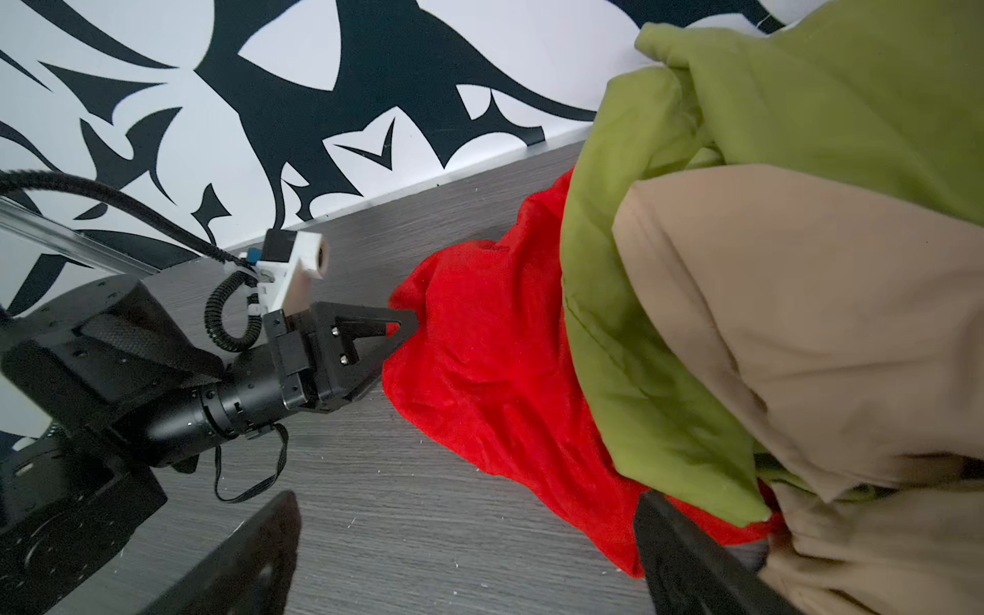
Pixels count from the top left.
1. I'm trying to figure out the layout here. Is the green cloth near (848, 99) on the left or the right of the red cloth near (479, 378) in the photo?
right
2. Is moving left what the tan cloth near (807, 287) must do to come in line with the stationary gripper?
yes
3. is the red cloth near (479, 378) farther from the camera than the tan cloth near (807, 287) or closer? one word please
farther
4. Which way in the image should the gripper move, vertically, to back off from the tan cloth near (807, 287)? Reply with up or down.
down
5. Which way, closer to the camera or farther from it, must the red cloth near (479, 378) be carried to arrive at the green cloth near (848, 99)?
closer
